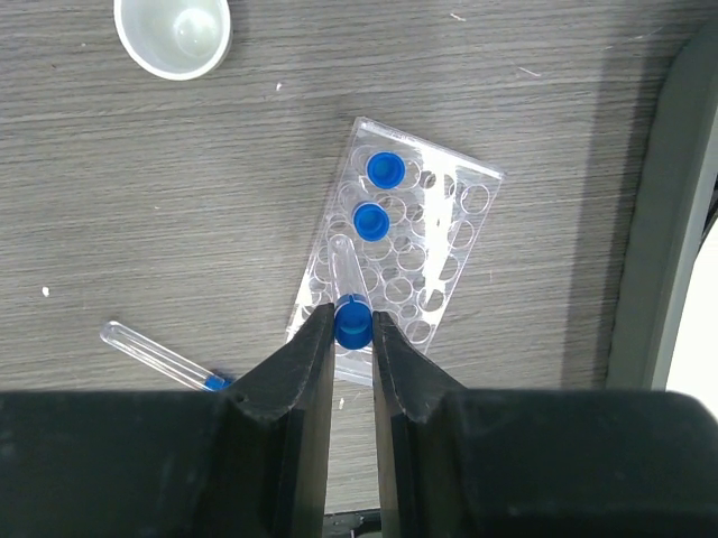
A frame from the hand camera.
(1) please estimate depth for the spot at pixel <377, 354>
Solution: 10.3 cm.
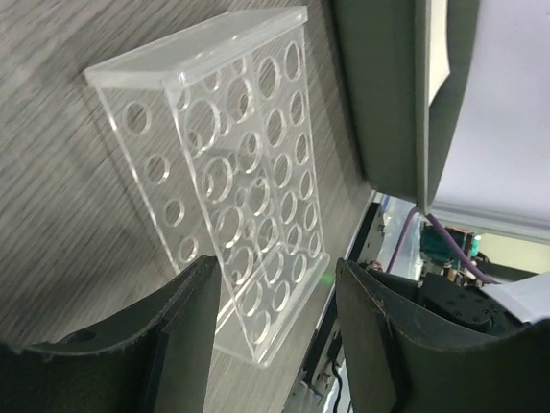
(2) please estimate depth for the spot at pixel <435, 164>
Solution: 40.3 cm.
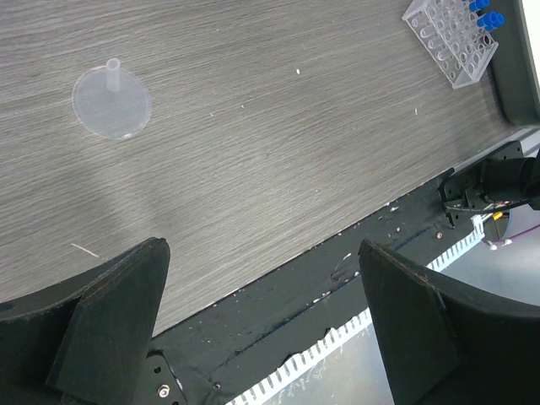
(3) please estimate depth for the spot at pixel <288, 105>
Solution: 36.3 cm.
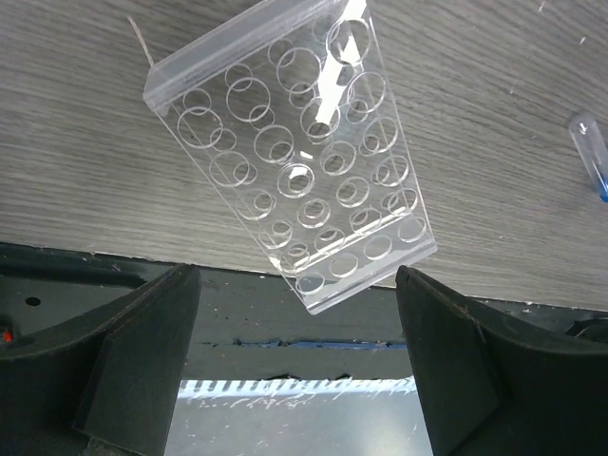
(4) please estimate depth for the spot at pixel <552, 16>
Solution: 16.8 cm.
